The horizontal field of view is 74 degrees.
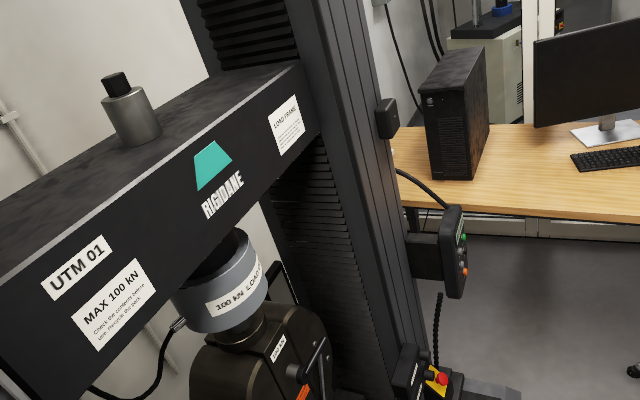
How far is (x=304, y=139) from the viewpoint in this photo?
779 millimetres

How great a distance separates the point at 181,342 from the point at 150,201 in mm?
1440

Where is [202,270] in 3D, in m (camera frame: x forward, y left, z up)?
(0.638, 0.176, -0.105)

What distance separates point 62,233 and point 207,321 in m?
0.318

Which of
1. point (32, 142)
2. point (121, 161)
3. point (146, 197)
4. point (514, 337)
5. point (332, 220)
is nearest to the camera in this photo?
point (146, 197)

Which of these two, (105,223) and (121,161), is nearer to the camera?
(105,223)

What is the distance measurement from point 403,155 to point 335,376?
1.227 metres

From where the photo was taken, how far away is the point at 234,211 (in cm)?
61.0

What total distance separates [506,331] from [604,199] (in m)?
0.933

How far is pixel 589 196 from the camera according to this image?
5.167ft

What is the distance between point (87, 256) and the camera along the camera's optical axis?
16.40 inches

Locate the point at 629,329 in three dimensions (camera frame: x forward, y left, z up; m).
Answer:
(2.020, -1.464, -0.613)

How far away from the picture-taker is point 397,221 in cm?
110.3

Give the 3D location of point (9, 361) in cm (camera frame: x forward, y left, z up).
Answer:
(35.8, 26.0, -13.5)

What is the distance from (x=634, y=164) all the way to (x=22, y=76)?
2.110m

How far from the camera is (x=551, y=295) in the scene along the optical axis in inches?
90.38

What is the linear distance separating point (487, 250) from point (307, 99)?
2265 mm

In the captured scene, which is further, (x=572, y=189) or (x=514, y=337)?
(x=514, y=337)

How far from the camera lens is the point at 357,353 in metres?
1.237

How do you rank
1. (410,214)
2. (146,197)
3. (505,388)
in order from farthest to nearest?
(410,214)
(505,388)
(146,197)

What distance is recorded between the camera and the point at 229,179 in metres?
0.598

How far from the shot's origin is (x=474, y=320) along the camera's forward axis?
228.8 centimetres

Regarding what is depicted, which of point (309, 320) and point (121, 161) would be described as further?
point (309, 320)
